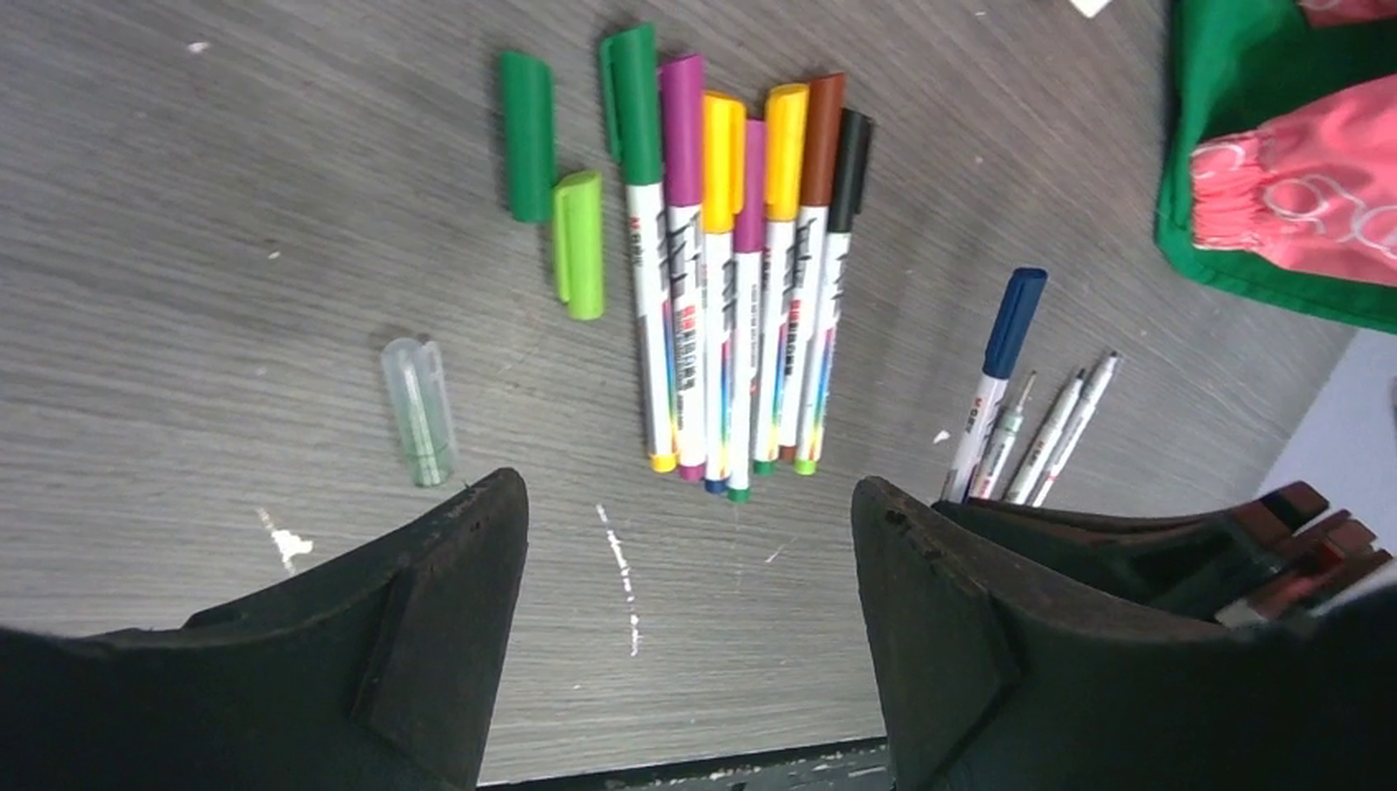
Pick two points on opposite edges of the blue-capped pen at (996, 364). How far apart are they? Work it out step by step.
Physical size ≈ 9.5 cm
Opposite edges: (946, 500), (1031, 270)
Size in the image = √((1031 - 946)² + (500 - 270)²) = 245 px
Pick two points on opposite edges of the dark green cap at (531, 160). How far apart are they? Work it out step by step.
Physical size ≈ 4.1 cm
Opposite edges: (524, 53), (536, 221)
Size in the image = √((536 - 524)² + (221 - 53)²) = 168 px
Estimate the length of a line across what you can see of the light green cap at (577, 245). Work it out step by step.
Physical size ≈ 4.1 cm
Opposite edges: (575, 174), (580, 318)
Size in the image = √((580 - 575)² + (318 - 174)²) = 144 px
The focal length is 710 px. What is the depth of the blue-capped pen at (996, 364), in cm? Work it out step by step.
Distance from the camera = focal length × physical size / size in the image = 710 × 9.5 / 245 = 27.5 cm
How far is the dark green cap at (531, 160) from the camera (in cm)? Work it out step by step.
Distance from the camera = focal length × physical size / size in the image = 710 × 4.1 / 168 = 17.3 cm
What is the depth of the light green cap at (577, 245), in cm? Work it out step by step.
Distance from the camera = focal length × physical size / size in the image = 710 × 4.1 / 144 = 20.2 cm
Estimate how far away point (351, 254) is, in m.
0.180
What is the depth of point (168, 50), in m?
0.147
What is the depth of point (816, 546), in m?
0.330
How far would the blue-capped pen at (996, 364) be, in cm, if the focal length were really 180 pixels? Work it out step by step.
Distance from the camera = focal length × physical size / size in the image = 180 × 9.5 / 245 = 7.0 cm
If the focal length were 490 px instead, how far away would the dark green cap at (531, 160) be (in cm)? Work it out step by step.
Distance from the camera = focal length × physical size / size in the image = 490 × 4.1 / 168 = 12.0 cm
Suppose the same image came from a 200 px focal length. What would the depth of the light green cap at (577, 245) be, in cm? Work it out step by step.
Distance from the camera = focal length × physical size / size in the image = 200 × 4.1 / 144 = 5.7 cm
